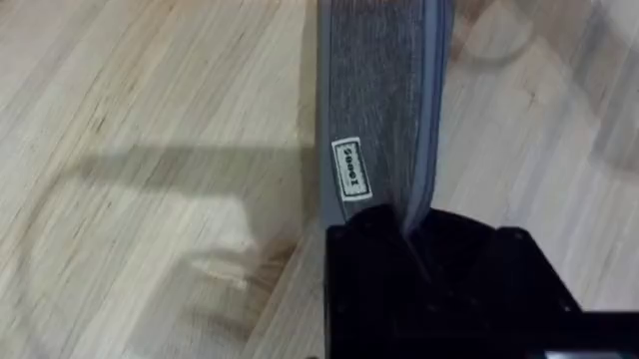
1. Range to pixel [299, 174] in centimeters?
Roughly 25.3 cm.
2. From this vantage point, how far off is pixel [176, 200] in centimeters?
Roughly 23.3 cm.
3. How far are pixel [319, 220] and pixel [179, 209] from each other in centimeters?
Roughly 9.3 cm.
4. what is distance of pixel [179, 209] to the camera
(in centimeters)
Roughly 23.4 cm.
5. Quick one: depth of pixel [319, 220] in centimeters?
Roughly 25.4 cm.
6. the depth at pixel [292, 326] in centimeters?
Roughly 24.7 cm.
